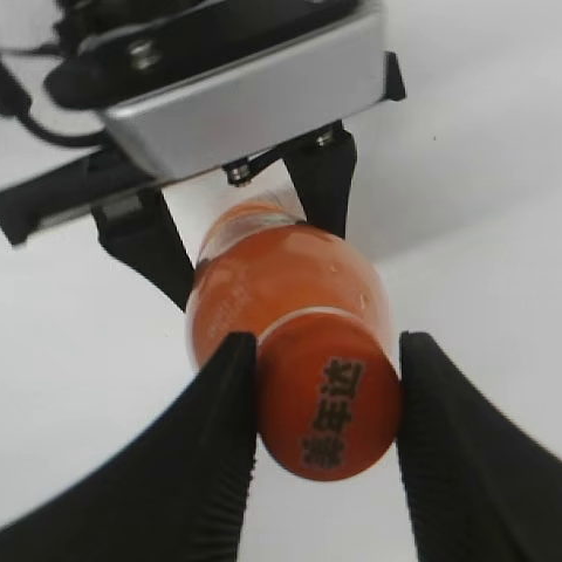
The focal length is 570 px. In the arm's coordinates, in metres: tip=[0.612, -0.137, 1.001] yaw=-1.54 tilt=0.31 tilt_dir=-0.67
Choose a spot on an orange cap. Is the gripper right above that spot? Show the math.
Orange cap: at (330, 404)
Going straight down, the gripper lands at: (329, 380)
Error right in the image ≈ -0.003 m
Error up in the image ≈ 0.001 m
Image right, in the arm's axes = (cos(yaw), sin(yaw)) = (cos(-1.54), sin(-1.54)) = (0.031, -1.000)
Image up, in the arm's axes = (-sin(yaw), cos(yaw)) = (1.000, 0.031)
Move = error right * image right + error up * image up = -0.003 * (0.031, -1.000) + 0.001 * (1.000, 0.031) = (0.001, 0.003) m
Goal = tip + move = (0.612, -0.137) + (0.001, 0.003) = (0.613, -0.134) m
Length of the move = sqrt(0.001^2 + 0.003^2) = 0.003 m
Lined up (within 0.02 m)? 0.003 < 0.02, so yes
